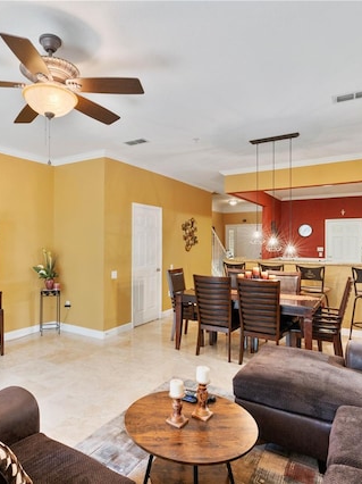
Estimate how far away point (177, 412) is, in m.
1.835
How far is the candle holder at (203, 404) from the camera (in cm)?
194.2
